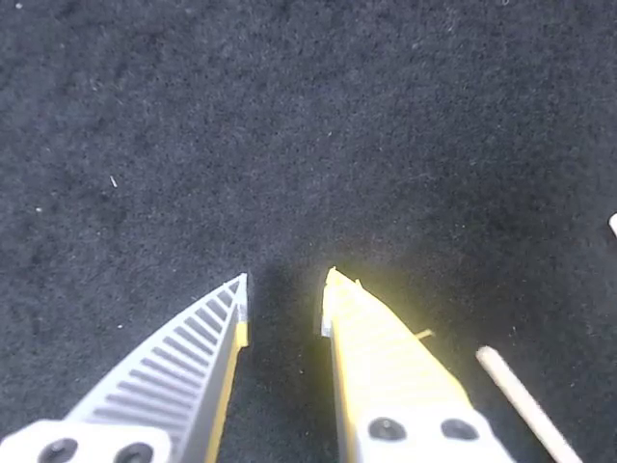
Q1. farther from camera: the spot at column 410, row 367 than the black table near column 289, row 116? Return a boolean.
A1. false

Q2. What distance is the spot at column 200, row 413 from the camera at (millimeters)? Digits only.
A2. 83

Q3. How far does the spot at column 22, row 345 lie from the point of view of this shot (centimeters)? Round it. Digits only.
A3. 13

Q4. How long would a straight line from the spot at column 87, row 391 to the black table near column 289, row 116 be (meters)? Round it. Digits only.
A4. 0.10

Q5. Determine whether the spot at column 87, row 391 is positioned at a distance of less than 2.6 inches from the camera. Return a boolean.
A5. false

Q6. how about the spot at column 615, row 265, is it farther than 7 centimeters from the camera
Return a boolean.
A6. true

